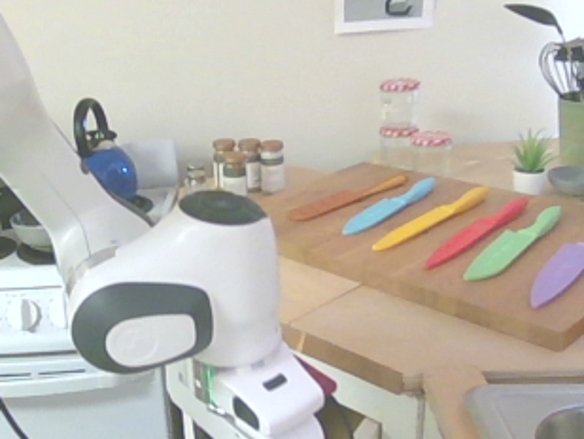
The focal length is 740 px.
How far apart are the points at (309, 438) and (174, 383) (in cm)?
17.7
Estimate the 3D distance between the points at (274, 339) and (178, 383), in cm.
15.1
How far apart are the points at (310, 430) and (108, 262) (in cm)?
21.8
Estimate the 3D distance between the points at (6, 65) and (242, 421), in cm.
34.5
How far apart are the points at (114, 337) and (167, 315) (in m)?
0.044
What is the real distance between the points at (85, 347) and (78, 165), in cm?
15.8
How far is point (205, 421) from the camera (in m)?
0.717
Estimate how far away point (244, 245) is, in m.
0.567
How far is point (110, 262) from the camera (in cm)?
57.9
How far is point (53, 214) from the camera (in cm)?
63.6
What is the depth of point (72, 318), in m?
0.576
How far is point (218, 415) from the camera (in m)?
0.689
